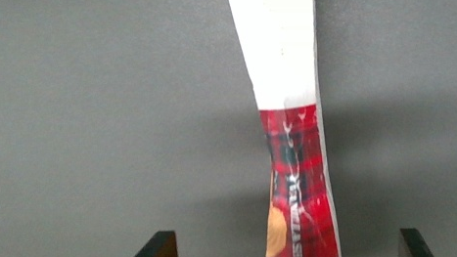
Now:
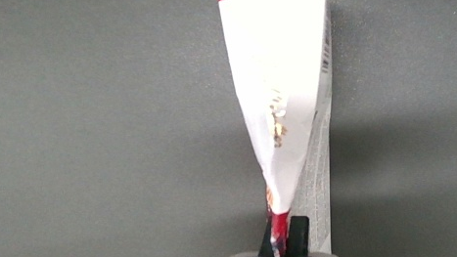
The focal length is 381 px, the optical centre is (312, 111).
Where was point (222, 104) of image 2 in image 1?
[227, 46]
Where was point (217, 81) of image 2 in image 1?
[222, 26]
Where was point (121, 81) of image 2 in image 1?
[134, 25]
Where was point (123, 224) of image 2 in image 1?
[138, 155]
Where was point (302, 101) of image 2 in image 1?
[303, 22]
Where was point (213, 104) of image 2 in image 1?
[219, 46]
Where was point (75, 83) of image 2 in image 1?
[91, 27]
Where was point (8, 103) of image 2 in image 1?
[29, 44]
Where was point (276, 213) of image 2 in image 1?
moved
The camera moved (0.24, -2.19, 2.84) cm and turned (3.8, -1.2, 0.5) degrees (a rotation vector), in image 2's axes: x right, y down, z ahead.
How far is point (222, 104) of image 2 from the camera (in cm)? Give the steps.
Match in image 1: (227, 46)
Lens distortion: small
Corrected for the turn = (227, 46) rotated by (-3.8, 1.2, -0.5) degrees = (236, 73)
Shift in y = 73 - 104 = -31 px
Pixels from centre = 73 - 111 = -38 px
Depth = (focal length · move down - pixels from centre · move ahead) / shift = (381 · (-2.19) - (-38) · 2.84) / (-31) = (-834.39 - (-107.92)) / (-31) = -726.47 / (-31) = 23.4 cm
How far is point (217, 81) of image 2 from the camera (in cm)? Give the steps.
Match in image 1: (222, 26)
Lens distortion: small
Corrected for the turn = (222, 26) rotated by (-3.8, 1.2, -0.5) degrees = (231, 53)
Shift in y = 53 - 81 = -28 px
Pixels from centre = 53 - 111 = -58 px
Depth = (focal length · move down - pixels from centre · move ahead) / shift = (381 · (-2.19) - (-58) · 2.84) / (-28) = (-834.39 - (-164.72)) / (-28) = -669.67 / (-28) = 23.9 cm
